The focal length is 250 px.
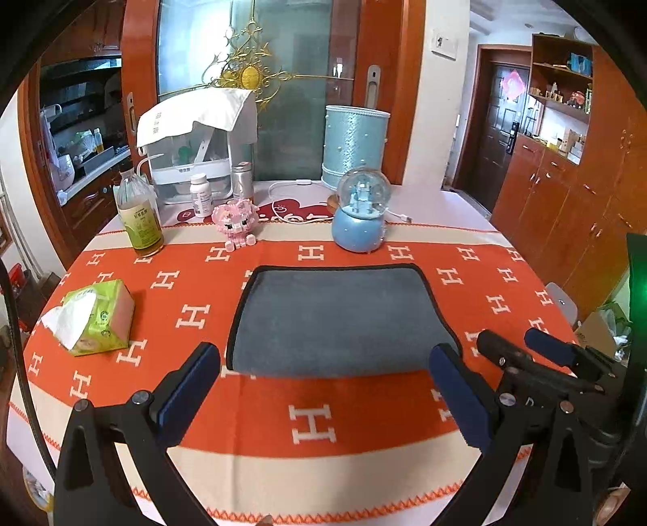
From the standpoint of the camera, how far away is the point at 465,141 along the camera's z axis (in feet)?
8.141

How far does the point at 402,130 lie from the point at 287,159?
0.379m

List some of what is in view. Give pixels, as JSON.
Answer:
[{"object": "tissue pack", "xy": [95, 317]}]

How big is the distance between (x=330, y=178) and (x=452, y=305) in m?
0.358

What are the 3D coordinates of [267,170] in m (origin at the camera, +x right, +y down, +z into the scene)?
(-0.182, -0.341, 0.759)

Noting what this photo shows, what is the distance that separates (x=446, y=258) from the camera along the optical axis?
18.61 inches

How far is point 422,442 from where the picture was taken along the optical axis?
218 millimetres

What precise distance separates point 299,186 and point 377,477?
2.284 ft

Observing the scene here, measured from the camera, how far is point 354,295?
37.2 cm

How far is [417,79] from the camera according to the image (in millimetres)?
530

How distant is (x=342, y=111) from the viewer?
0.407 m

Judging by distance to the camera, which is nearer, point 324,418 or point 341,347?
point 324,418

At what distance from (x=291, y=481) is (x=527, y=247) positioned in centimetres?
220.3

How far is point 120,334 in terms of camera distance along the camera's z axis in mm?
259

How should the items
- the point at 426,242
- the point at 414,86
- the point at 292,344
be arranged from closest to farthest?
the point at 292,344 < the point at 426,242 < the point at 414,86

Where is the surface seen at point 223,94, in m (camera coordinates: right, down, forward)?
(-0.233, -0.427, 0.443)

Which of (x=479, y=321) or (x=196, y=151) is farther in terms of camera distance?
(x=196, y=151)

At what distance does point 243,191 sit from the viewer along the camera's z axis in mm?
538
